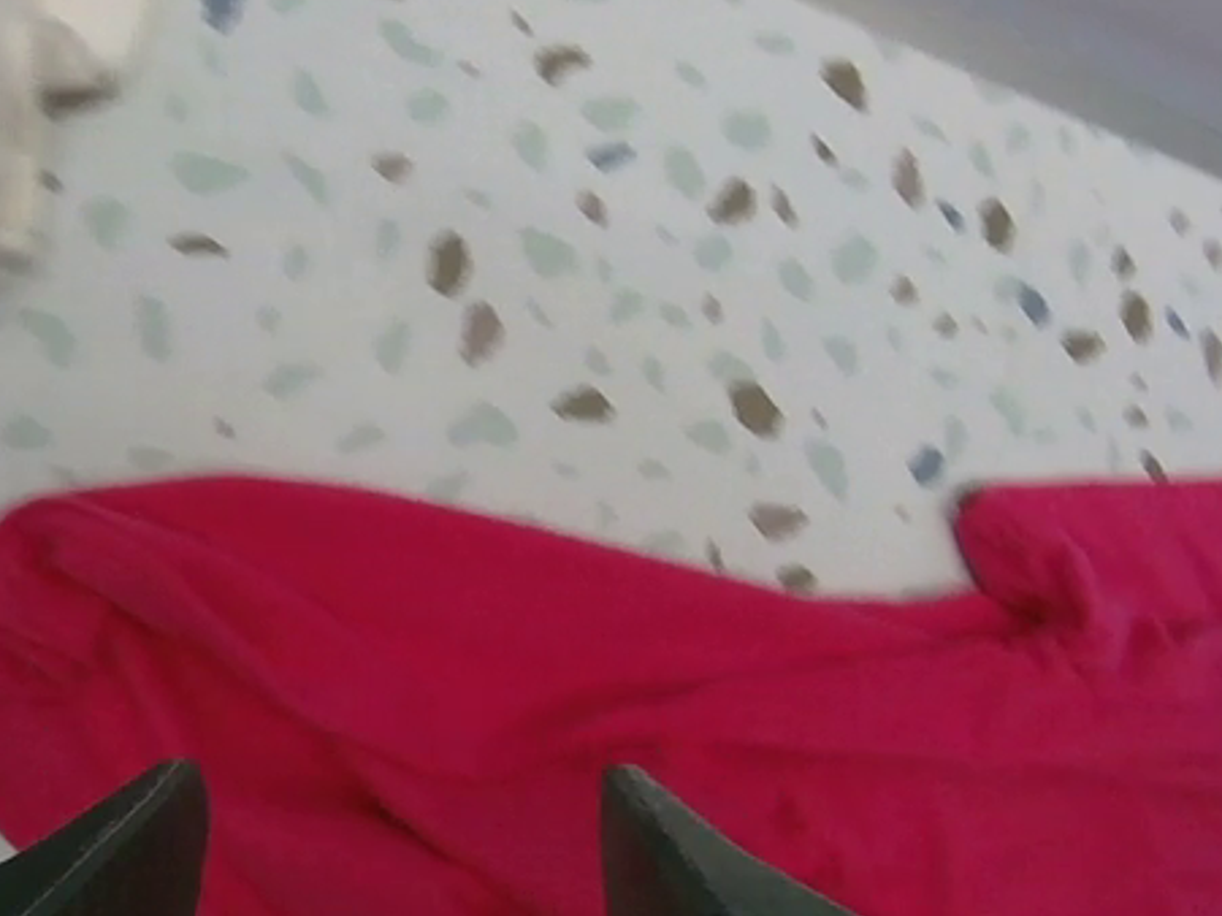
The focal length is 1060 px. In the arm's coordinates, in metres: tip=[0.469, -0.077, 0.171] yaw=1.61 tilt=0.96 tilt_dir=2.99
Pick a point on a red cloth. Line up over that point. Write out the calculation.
Red cloth: pixel (1039, 771)
Spot straight below the gripper: (276, 747)
Offset right in the image ≈ 0.264 m
Offset up in the image ≈ -0.011 m
Image right, in the arm's axes = (cos(yaw), sin(yaw)) = (cos(1.61), sin(1.61)) = (-0.039, 0.999)
Image up, in the arm's axes = (-sin(yaw), cos(yaw)) = (-0.999, -0.039)
Move = offset right * image right + offset up * image up = 0.264 * (-0.039, 0.999) + (-0.011) * (-0.999, -0.039) = (0.001, 0.264) m
Goal = tip + move = (0.469, -0.077) + (0.001, 0.264) = (0.470, 0.187) m
Length of the move = sqrt(0.001^2 + 0.264^2) = 0.264 m
Already lined up (within 0.02 m)? 0.264 >= 0.02, so no
